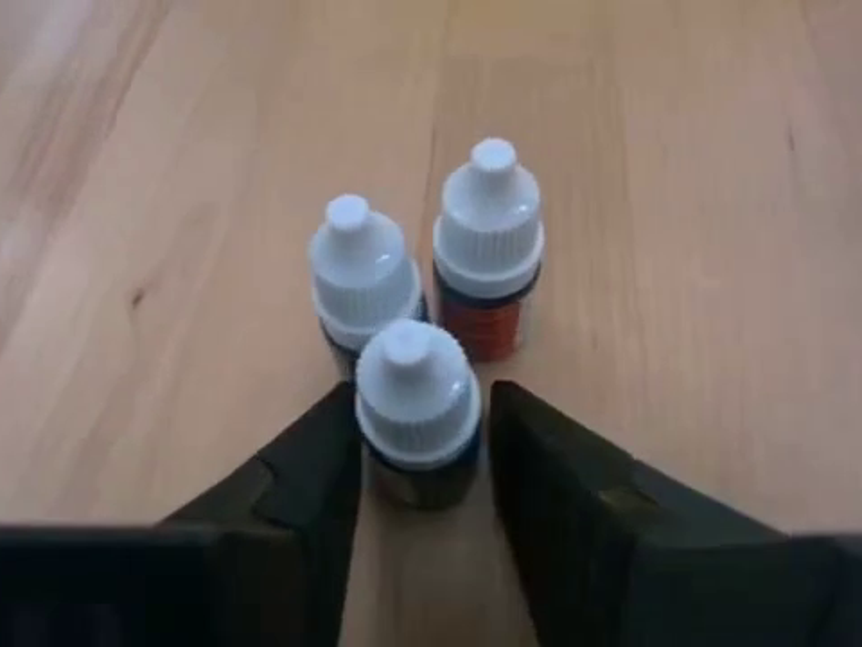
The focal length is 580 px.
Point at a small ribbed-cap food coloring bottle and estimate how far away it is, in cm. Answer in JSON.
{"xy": [489, 223], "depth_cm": 8.1}
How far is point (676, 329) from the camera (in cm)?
10.7
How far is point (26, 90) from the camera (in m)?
0.17
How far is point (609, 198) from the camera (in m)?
0.12
